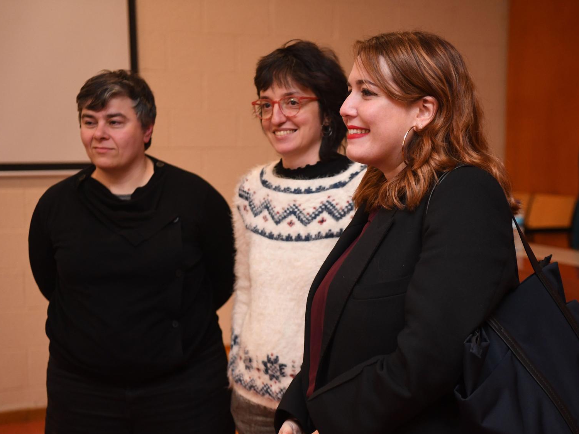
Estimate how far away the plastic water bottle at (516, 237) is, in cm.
362.4
